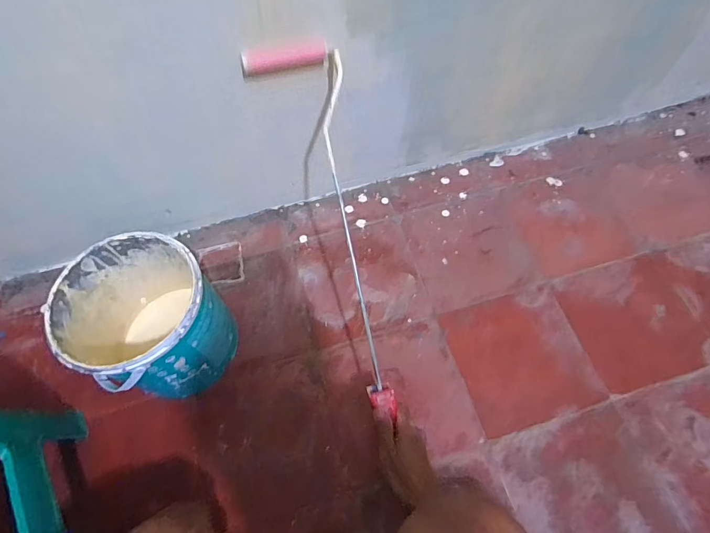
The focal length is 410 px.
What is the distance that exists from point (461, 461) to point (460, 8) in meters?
0.623

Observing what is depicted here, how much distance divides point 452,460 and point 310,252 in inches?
15.90

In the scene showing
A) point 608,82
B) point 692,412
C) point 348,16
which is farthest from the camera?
point 608,82

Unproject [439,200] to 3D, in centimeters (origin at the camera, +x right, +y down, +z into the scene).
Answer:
(16.3, -12.8, 78.9)

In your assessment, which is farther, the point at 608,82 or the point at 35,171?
the point at 608,82

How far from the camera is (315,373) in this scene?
639 millimetres

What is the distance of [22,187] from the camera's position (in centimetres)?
61.2

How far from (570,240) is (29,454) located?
85.5cm

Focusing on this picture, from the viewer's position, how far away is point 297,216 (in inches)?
30.49

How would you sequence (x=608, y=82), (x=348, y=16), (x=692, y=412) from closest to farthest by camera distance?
(x=348, y=16)
(x=692, y=412)
(x=608, y=82)

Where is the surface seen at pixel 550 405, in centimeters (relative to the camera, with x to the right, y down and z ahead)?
(30.1, 21.4, 63.0)

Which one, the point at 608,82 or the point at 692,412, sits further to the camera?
the point at 608,82

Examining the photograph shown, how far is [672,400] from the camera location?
0.602 m

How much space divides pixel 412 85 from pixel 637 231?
0.498 metres

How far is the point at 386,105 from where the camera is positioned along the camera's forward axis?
65.2 cm

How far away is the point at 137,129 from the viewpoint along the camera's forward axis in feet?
1.909

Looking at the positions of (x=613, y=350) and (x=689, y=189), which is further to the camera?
(x=689, y=189)

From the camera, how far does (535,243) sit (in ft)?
2.424

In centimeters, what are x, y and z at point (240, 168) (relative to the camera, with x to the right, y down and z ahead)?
(-19.7, -16.9, 70.2)

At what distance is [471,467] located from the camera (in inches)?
22.53

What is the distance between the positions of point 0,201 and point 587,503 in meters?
0.950

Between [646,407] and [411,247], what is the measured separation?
429 mm

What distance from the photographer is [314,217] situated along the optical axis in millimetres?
773
